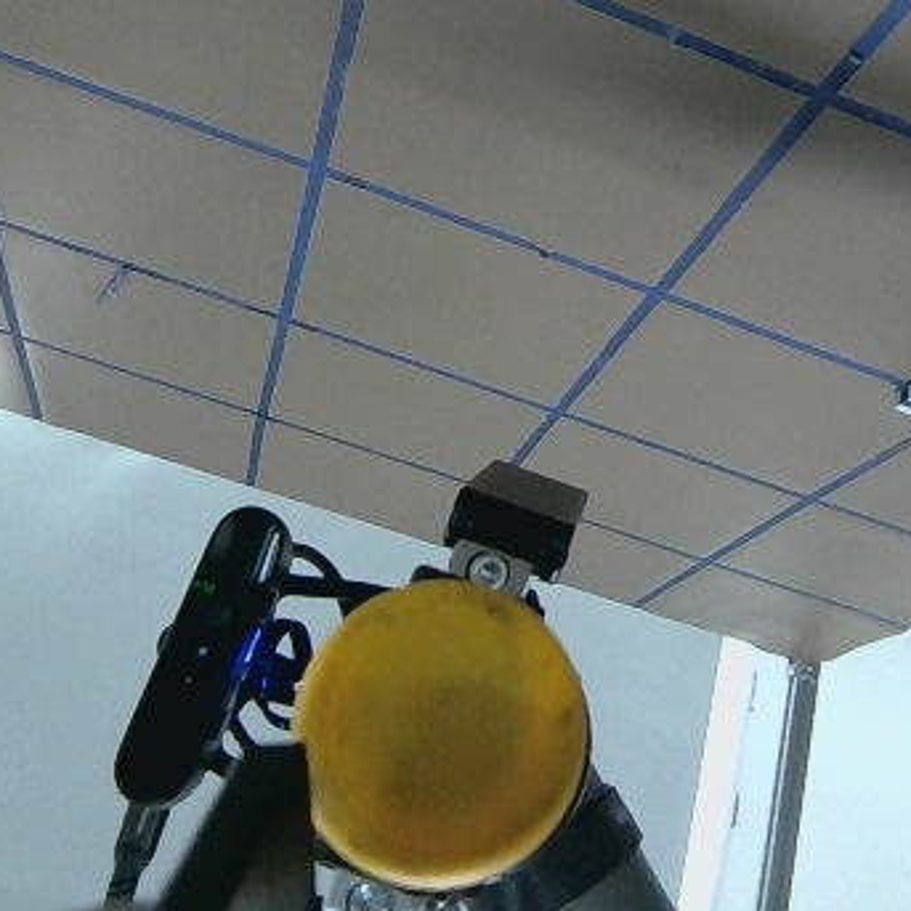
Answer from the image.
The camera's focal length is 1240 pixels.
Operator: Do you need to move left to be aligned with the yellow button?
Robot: yes
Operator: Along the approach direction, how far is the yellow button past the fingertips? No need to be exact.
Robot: 26 millimeters
